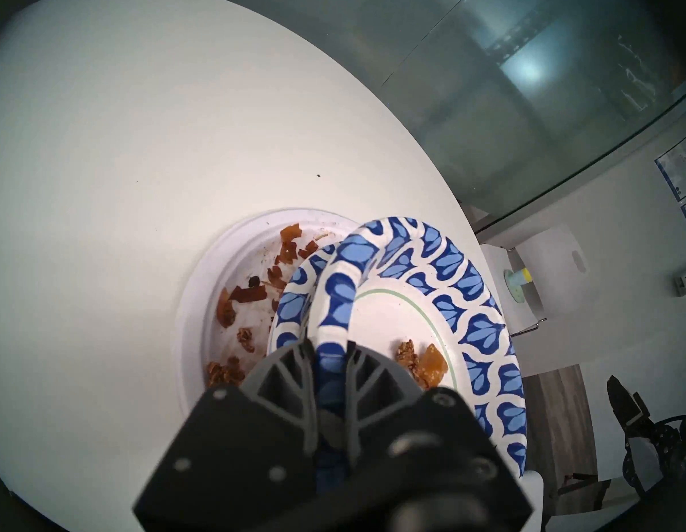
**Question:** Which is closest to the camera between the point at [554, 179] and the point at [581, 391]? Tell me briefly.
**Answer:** The point at [554, 179] is the nearer one.

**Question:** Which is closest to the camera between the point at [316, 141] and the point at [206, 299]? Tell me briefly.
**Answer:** The point at [206, 299] is the nearer one.

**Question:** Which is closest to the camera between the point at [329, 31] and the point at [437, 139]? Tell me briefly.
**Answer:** The point at [329, 31] is the nearer one.

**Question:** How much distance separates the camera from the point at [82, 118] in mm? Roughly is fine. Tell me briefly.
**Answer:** I'd estimate 175 mm.

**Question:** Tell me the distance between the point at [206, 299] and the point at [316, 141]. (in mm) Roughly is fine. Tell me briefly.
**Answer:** It's about 266 mm.

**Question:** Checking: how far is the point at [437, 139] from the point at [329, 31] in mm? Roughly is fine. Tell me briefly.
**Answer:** approx 568 mm

